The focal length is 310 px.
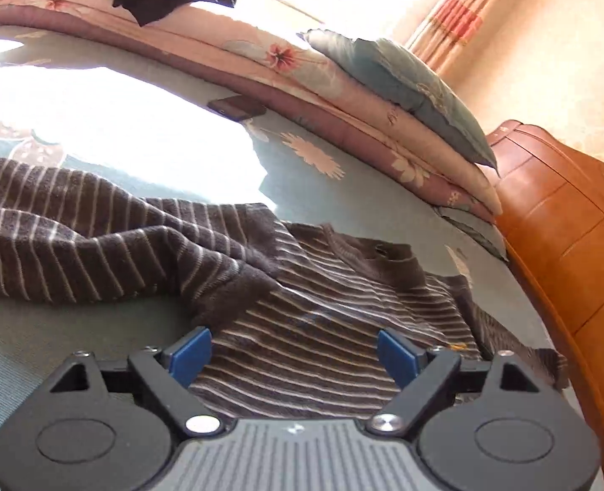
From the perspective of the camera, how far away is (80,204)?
159 millimetres

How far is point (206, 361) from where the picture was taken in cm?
12.7

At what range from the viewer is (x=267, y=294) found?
19.7 cm

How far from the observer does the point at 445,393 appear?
74mm

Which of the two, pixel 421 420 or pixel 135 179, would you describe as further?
pixel 135 179

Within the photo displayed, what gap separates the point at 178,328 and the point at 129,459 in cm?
13.5

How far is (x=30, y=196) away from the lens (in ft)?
0.46

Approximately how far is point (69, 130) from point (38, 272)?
0.19m

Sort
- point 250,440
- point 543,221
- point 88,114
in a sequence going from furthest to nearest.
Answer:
point 543,221
point 88,114
point 250,440

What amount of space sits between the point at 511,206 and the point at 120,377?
55.87 inches

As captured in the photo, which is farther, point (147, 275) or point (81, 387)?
point (147, 275)

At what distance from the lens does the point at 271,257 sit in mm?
226

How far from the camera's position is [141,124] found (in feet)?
0.99

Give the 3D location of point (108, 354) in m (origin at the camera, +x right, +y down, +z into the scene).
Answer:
(-0.102, 0.057, 0.135)

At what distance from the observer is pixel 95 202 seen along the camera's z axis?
6.44 inches

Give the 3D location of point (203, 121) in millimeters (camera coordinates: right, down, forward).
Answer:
(-128, -165, 377)

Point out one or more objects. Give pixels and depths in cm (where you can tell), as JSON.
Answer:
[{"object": "rumpled sleeve", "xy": [67, 244], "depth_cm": 13.3}, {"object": "dark phone", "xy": [238, 108], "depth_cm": 46.8}, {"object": "wooden headboard", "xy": [572, 248]}, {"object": "pillow", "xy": [404, 79]}, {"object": "sweater", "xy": [307, 311], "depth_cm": 20.6}]

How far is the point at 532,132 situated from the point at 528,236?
60.8 cm
